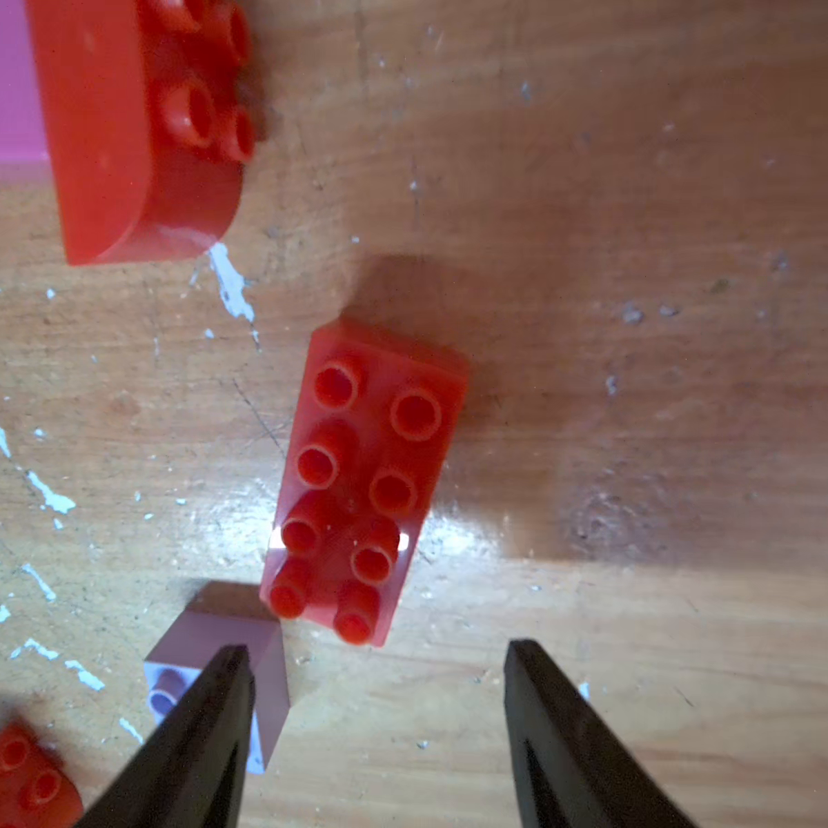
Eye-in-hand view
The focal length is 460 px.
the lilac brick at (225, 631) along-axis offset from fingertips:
0.029 m
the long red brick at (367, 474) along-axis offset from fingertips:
0.016 m
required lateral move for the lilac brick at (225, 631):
left
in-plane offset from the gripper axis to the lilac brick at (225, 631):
left 0.045 m and down 0.026 m
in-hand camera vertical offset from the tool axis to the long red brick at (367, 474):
up 0.034 m
